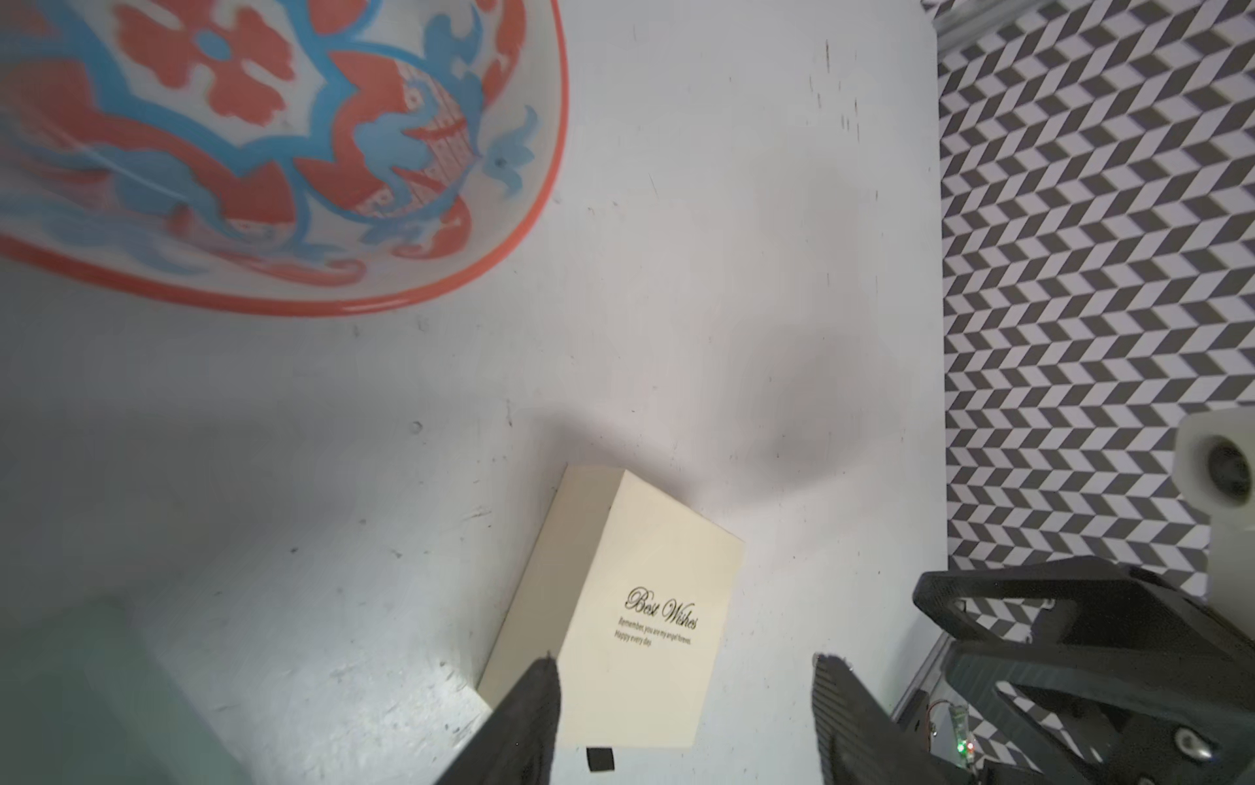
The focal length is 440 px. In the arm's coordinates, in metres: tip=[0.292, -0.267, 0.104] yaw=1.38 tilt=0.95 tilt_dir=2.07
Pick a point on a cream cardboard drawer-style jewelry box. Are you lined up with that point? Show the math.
Cream cardboard drawer-style jewelry box: pixel (625, 590)
Spot straight below the gripper: (480, 582)
Error right in the image ≈ 0.034 m
Error up in the image ≈ -0.003 m
Image right, in the arm's axes = (cos(yaw), sin(yaw)) = (cos(1.38), sin(1.38)) = (0.190, 0.982)
Image up, in the arm's axes = (-sin(yaw), cos(yaw)) = (-0.982, 0.190)
Move = error right × image right + error up × image up = 0.034 × (0.190, 0.982) + (-0.003) × (-0.982, 0.190) = (0.009, 0.033) m
Goal = tip + move = (0.292, -0.267) + (0.009, 0.033) = (0.301, -0.234) m
Distance to move = √(0.009² + 0.033²) = 0.034 m
Lined up (within 0.02 m)? 0.034 ≥ 0.02, so no
